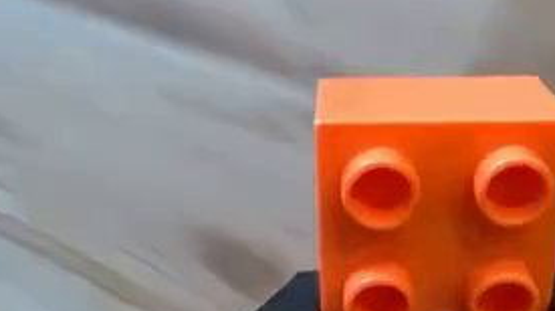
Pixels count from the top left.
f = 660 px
The point at <426, 23> nearer to the lens than the point at <142, 227>? (yes/no) -> yes
The point at <517, 269> nearer to the lens than the point at <25, 289>? (yes/no) -> yes
The point at <158, 204> nearer to the lens than the point at <398, 69>? (yes/no) -> no
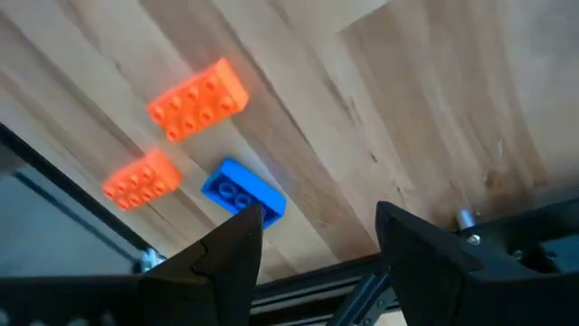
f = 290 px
The point at <133, 133> nearer to the lens than the point at <359, 256>? (yes/no) -> yes
The point at <464, 218> nearer to the lens than the point at <247, 91>? (yes/no) -> no
